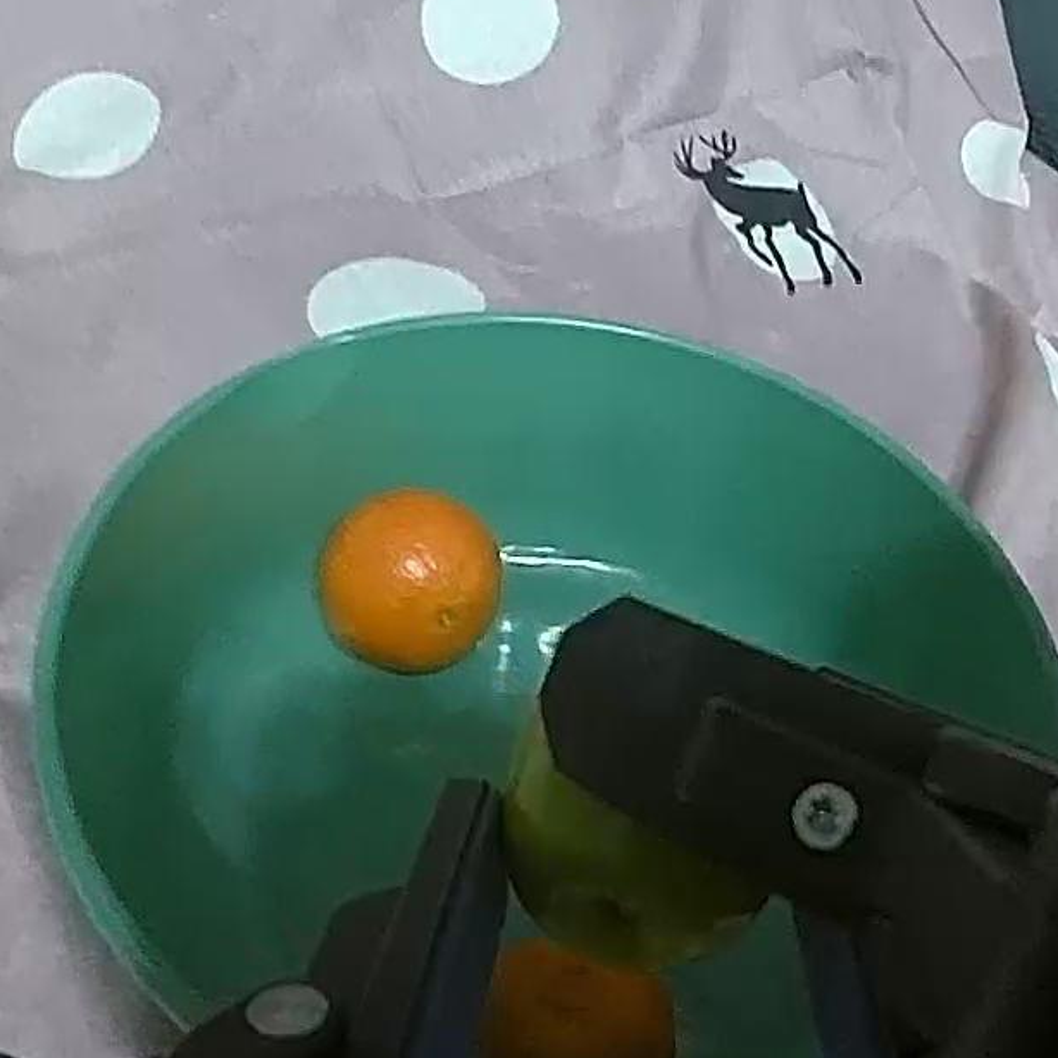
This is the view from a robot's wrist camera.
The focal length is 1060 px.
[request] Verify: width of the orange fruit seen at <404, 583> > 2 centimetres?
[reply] yes
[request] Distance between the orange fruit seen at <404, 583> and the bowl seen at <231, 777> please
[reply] 6.3 centimetres
